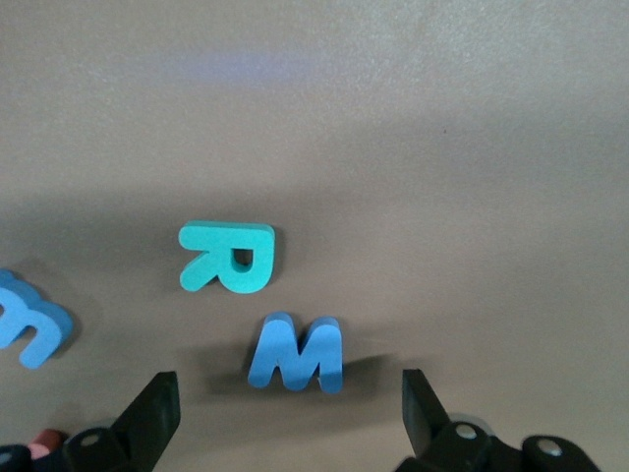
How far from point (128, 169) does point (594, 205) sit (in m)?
0.18

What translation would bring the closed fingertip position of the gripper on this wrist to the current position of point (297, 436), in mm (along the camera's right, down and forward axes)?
(2, 29, 5)

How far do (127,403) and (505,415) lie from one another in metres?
0.17

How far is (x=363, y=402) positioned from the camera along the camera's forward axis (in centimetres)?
16.6

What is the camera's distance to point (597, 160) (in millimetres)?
141

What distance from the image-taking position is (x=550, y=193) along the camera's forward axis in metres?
0.14

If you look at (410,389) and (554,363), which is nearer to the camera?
(410,389)

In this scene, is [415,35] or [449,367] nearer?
[415,35]

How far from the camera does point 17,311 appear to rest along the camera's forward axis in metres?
0.14

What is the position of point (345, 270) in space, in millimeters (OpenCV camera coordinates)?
(11, 13, 149)

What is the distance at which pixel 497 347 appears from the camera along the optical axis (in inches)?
6.34

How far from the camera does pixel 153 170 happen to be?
136mm

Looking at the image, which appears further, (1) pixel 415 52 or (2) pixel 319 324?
(2) pixel 319 324

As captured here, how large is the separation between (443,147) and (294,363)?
10.0cm

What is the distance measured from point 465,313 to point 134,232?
0.441ft

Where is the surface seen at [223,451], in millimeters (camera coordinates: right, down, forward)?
(-42, 96, 170)

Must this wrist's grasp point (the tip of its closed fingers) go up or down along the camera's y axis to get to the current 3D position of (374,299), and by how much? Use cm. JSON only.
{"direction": "up", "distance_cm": 3.5}

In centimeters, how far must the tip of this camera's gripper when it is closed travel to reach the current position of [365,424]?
4.0

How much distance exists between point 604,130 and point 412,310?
0.320 feet

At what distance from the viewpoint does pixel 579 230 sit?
0.15m

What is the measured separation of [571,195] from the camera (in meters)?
0.14

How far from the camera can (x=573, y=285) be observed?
15.5 cm

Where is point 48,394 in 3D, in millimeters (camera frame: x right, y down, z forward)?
(-113, 66, 158)

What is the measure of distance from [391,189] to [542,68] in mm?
66

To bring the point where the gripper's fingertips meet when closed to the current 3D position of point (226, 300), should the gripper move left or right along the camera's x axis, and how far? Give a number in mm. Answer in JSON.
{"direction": "left", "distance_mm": 25}
